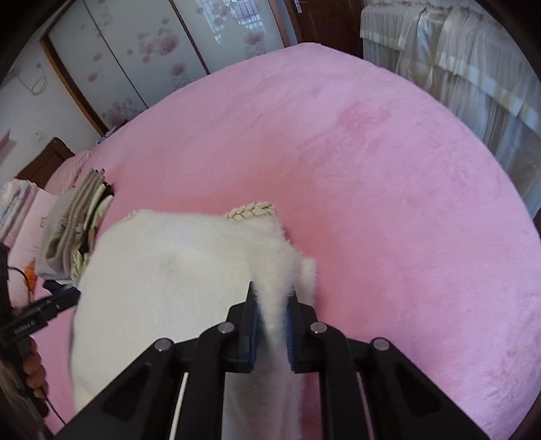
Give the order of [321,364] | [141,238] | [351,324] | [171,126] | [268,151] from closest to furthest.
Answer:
1. [321,364]
2. [351,324]
3. [141,238]
4. [268,151]
5. [171,126]

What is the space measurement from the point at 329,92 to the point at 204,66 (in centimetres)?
160.4

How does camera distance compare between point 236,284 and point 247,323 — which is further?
point 236,284

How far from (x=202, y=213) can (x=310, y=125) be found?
0.672ft

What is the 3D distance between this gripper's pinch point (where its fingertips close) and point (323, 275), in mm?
55

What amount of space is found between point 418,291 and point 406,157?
0.158 m

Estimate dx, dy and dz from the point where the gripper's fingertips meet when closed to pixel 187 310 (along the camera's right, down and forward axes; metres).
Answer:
(-0.069, 0.026, 0.021)

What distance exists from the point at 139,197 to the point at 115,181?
0.788 feet

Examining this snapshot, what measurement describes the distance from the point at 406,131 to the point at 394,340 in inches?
10.14

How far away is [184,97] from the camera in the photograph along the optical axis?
69.2 cm

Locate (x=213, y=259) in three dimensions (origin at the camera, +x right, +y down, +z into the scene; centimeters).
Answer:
(-4.7, 2.1, 16.4)

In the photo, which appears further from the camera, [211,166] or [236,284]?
[211,166]

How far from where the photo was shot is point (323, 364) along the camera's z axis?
6.2 centimetres

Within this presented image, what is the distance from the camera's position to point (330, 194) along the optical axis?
20.4 centimetres

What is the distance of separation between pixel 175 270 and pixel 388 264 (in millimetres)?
185

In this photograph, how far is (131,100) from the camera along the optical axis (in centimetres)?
134.0

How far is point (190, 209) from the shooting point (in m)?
0.266

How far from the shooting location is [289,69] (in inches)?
19.40

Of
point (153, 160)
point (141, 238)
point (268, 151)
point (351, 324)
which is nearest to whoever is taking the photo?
point (351, 324)

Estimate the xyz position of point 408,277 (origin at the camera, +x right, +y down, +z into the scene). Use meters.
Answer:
(0.111, 0.036, 0.138)

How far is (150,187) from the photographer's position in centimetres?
34.8

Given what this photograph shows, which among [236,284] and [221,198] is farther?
[221,198]

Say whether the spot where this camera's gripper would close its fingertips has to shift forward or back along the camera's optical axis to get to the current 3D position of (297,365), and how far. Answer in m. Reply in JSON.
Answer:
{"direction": "back", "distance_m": 0.063}

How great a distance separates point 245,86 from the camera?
19.70 inches

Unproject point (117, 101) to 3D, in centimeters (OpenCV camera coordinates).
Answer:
(-150.8, -130.1, 129.7)

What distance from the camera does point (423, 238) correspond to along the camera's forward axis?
0.148m

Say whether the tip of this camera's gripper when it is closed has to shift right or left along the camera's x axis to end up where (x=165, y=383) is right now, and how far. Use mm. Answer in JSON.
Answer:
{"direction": "left", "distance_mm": 37}
